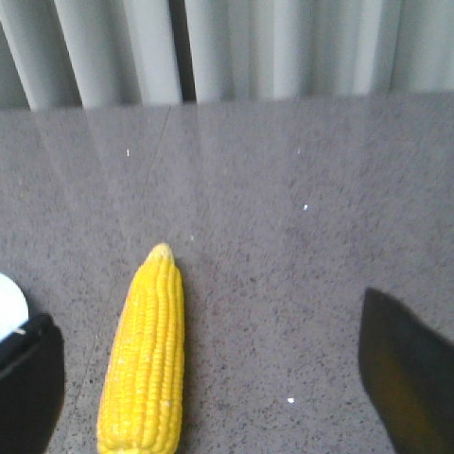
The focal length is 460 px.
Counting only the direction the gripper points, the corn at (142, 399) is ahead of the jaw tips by 0.125 m.
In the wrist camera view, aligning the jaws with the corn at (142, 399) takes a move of 0.041 m to the left and 0.129 m down.
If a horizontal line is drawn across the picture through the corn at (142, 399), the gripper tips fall above it.
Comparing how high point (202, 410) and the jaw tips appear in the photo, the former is lower.
